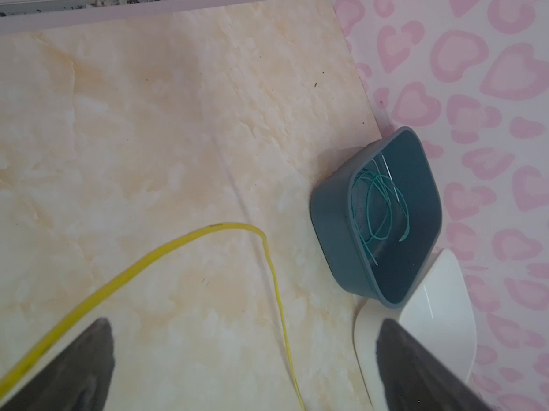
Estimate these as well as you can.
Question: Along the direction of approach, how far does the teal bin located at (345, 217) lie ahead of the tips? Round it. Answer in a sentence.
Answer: The forward distance from the fingertips along the approach axis to the teal bin located at (345, 217) is 8 inches.

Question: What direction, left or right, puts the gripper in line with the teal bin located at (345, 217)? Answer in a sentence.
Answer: Relative to the gripper, the teal bin located at (345, 217) is on the right.

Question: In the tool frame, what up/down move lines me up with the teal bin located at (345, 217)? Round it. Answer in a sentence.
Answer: The up/down move of the end effector in its own frame that lines it up with the teal bin located at (345, 217) is 4 inches down.

